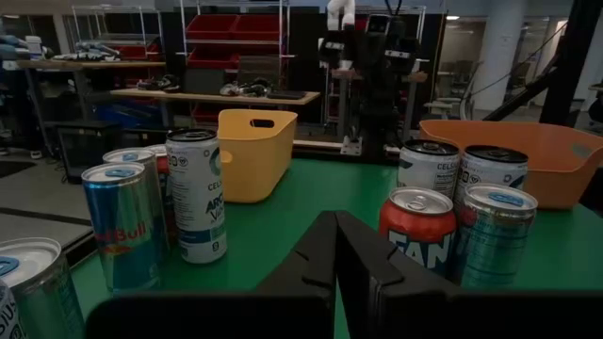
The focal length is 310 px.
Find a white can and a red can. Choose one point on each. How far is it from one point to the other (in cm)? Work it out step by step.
White can: at (199, 199), depth ≈ 33.7 cm
Red can: at (415, 236), depth ≈ 25.1 cm
Difference across the image ≈ 20.9 cm
Depth difference = 33.7 - 25.1 = 8.6 cm
Total distance = sqrt(difference across the image^2 + depth difference^2) = sqrt(20.9^2 + 8.6^2) = 22.6 cm
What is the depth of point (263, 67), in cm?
326.4
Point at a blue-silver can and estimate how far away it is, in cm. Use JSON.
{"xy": [123, 231], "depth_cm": 28.3}
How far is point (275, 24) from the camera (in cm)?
351.4
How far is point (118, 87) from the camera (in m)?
3.55
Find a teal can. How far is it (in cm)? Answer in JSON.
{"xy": [490, 247], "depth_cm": 24.3}
